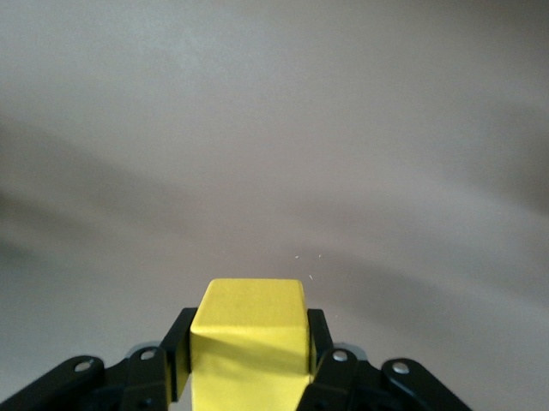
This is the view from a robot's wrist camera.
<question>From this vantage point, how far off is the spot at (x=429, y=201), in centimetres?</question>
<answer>37.0 cm</answer>
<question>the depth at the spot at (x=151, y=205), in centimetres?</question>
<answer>39.9 cm</answer>
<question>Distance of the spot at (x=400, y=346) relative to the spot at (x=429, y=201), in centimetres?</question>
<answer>19.0 cm</answer>
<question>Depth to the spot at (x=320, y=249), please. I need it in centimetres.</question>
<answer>39.5 cm</answer>
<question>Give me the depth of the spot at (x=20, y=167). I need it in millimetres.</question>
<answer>401 mm</answer>
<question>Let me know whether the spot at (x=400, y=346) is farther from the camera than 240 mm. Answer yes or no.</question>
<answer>yes</answer>
